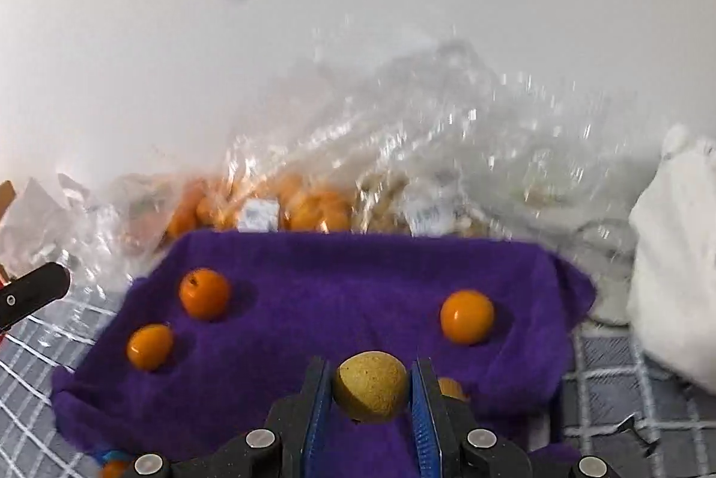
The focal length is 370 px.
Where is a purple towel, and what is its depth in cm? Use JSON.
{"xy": [334, 297], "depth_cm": 28.7}
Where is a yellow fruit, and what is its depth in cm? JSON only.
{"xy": [371, 384], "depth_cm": 11.0}
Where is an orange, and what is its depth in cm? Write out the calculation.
Location: (468, 311)
Opposite edges: (439, 317), (494, 317)
Size in pixels = 494 − 439 = 55 px
Physical size ≈ 3.4 cm
Depth = focal length × physical size ÷ size in pixels = 370 × 3.4 ÷ 55 = 22.9 cm
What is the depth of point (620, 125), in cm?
31.0
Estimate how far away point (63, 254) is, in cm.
34.1
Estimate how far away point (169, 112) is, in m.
0.425
